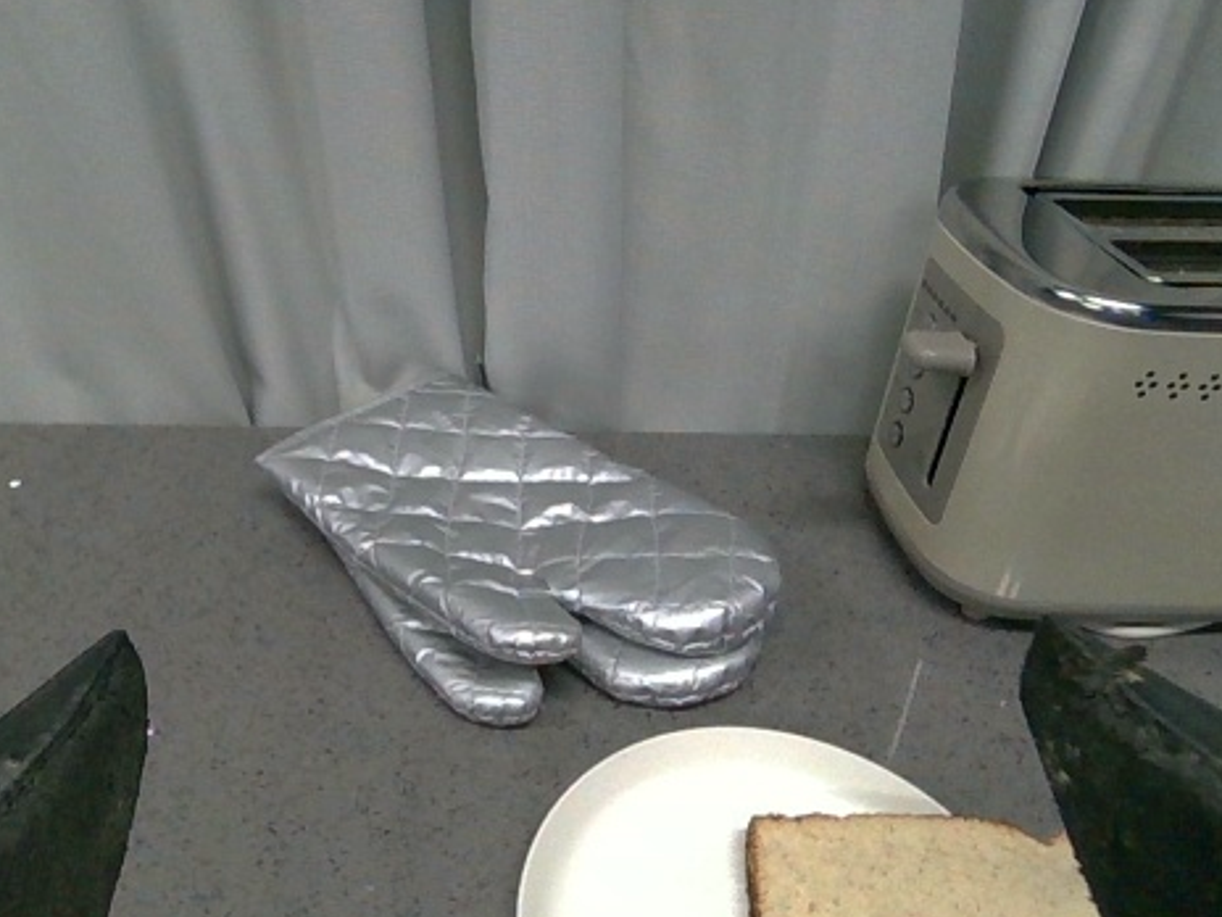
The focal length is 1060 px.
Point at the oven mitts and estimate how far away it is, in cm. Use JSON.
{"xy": [528, 541], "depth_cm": 54.5}
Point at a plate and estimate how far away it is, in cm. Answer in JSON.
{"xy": [646, 910], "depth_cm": 40.0}
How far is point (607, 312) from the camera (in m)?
0.641
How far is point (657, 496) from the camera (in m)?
0.557
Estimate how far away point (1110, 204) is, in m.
0.545
